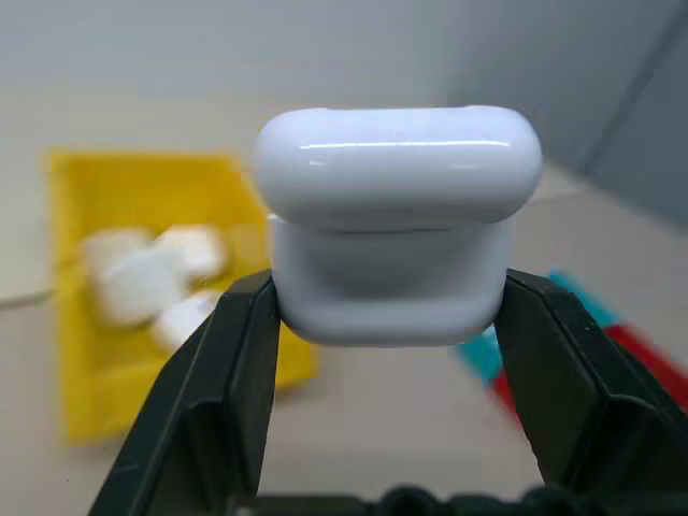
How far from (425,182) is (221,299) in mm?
43

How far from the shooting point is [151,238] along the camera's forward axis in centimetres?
28.6

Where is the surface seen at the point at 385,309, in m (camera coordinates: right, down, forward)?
(0.008, 0.010, 0.088)

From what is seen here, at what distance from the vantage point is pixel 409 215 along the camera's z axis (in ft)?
0.24

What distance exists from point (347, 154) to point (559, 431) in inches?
2.26

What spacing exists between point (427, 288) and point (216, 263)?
8.38 inches

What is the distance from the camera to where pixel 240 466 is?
66mm

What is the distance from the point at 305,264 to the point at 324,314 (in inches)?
0.46

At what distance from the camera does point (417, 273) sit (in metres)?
0.09

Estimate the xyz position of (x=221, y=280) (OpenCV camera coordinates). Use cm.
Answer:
(-8.3, 1.4, 28.1)

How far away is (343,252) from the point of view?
8.3cm

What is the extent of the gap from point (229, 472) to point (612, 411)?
0.06 metres

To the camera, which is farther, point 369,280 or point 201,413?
point 369,280

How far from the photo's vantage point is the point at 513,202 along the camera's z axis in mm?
73

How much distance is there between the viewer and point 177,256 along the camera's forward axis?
10.40 inches

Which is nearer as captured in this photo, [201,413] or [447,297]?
[201,413]

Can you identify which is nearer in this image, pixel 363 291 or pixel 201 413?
pixel 201 413

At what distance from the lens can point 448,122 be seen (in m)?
0.07

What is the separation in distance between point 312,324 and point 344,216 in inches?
1.11

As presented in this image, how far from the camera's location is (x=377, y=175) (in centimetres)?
6.7

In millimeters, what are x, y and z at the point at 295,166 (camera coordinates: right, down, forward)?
(-8, -15, 68)
